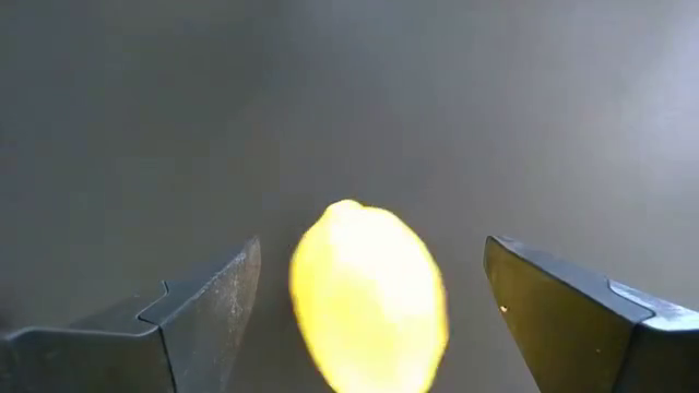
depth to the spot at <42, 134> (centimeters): 15.2
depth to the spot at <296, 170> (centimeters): 15.5
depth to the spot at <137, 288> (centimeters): 13.5
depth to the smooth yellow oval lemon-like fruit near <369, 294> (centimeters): 9.5
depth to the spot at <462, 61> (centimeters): 17.9
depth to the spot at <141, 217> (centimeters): 14.4
